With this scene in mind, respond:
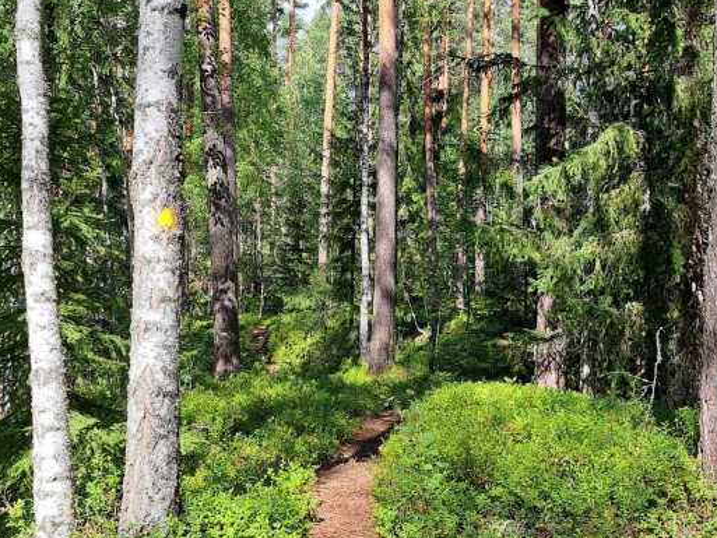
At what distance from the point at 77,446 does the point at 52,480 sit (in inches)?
71.4

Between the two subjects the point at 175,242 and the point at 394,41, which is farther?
the point at 394,41

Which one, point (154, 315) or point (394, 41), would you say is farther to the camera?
point (394, 41)

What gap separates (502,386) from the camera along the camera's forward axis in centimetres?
977

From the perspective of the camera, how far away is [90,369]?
7196 millimetres

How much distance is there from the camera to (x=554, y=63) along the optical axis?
33.9 feet

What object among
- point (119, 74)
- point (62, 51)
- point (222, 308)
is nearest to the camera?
point (62, 51)

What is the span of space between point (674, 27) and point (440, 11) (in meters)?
15.4

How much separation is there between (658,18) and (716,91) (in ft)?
12.1

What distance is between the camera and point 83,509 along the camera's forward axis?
5.59 meters

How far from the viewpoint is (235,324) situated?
14263mm

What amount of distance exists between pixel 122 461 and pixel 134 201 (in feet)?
9.79

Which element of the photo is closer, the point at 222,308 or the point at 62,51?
the point at 62,51

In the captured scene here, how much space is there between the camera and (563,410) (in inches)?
313

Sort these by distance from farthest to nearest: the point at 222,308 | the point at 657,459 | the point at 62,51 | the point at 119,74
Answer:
the point at 119,74 → the point at 222,308 → the point at 62,51 → the point at 657,459

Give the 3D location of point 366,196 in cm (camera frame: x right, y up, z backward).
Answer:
(20, 180, -1661)

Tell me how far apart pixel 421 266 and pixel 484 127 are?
212 inches

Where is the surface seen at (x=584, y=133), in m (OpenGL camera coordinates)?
(3.53, 2.11, -10.48)

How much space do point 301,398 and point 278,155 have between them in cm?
1975

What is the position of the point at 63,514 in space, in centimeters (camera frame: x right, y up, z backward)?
(-224, -187, -499)

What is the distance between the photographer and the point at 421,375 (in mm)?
14533

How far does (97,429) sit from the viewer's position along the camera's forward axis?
661cm

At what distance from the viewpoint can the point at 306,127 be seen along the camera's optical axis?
3561 centimetres
